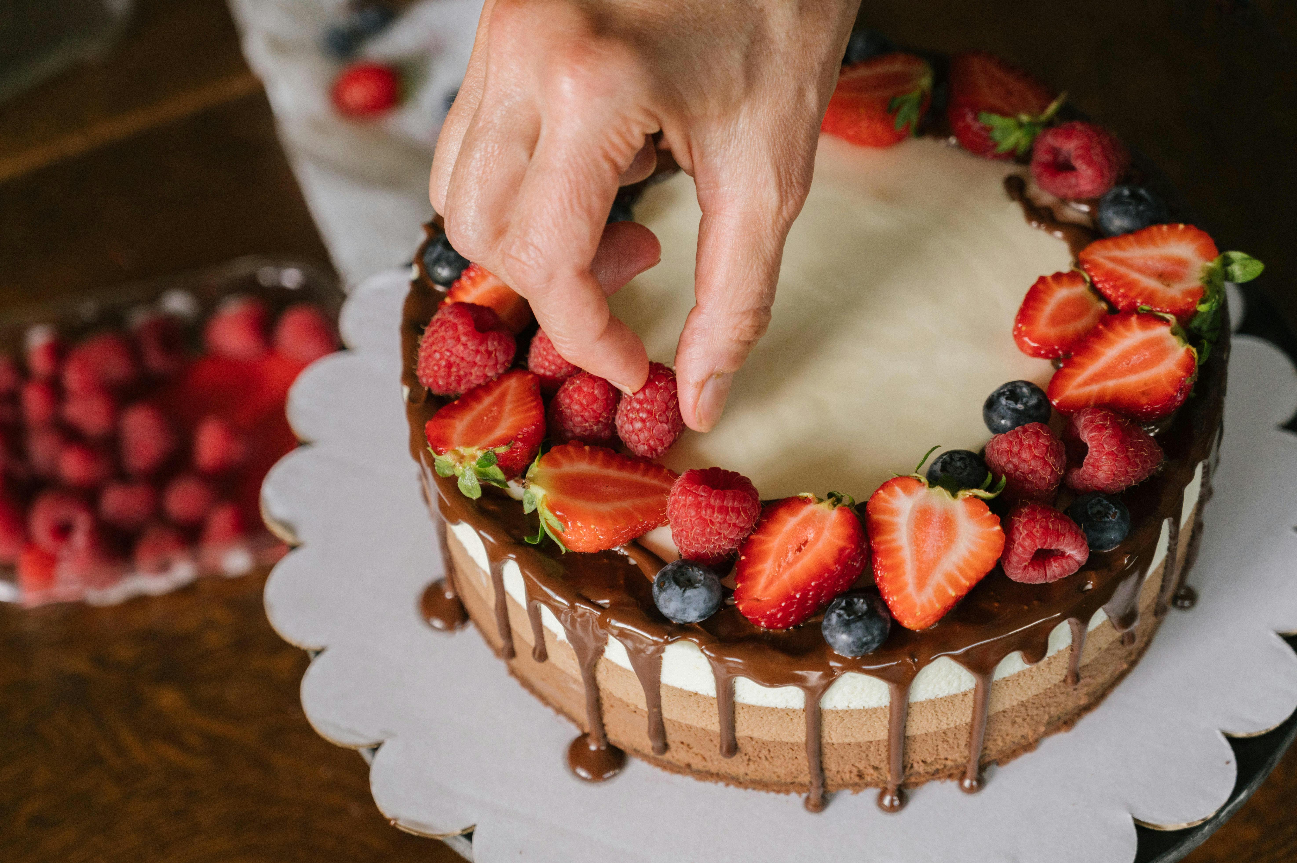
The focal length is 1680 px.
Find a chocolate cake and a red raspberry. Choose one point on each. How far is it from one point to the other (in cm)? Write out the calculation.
Chocolate cake: at (835, 426), depth ≈ 41.9 cm
Red raspberry: at (1108, 452), depth ≈ 38.5 cm
Offset in the image plane ≈ 5.9 cm
Depth offset = 41.9 - 38.5 = 3.4 cm
Distance = √(offset in the image plane² + depth offset²) = √(5.9² + 3.4²) = 6.8 cm
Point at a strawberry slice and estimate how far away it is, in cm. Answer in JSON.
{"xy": [929, 547], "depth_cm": 37.6}
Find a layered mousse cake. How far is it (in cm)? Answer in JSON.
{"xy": [824, 452], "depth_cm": 41.5}
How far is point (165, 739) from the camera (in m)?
0.48
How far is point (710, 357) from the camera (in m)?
0.37
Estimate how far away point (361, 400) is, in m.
0.51
